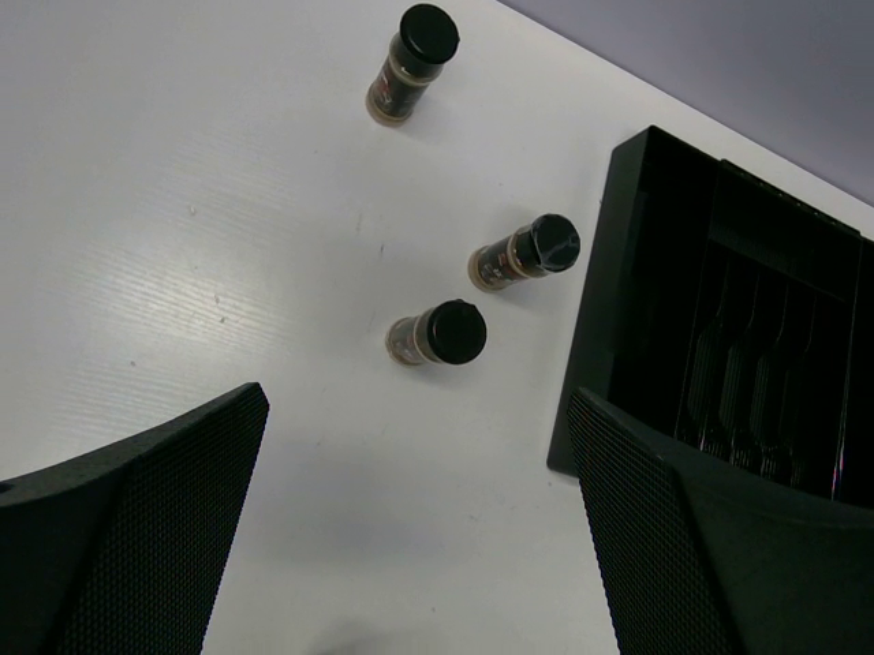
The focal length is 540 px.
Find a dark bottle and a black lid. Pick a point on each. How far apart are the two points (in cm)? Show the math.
Dark bottle: pixel (424, 44), depth ≈ 34.0 cm
Black lid: pixel (456, 324), depth ≈ 33.3 cm
Offset in the image plane ≈ 18.0 cm
Depth offset = 34.0 − 33.3 = 0.7 cm
Distance = √(offset in the image plane² + depth offset²) = √(18.0² + 0.7²) = 18.0 cm
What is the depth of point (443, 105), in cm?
45.4
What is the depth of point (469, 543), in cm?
43.4
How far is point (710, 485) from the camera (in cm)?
8.0
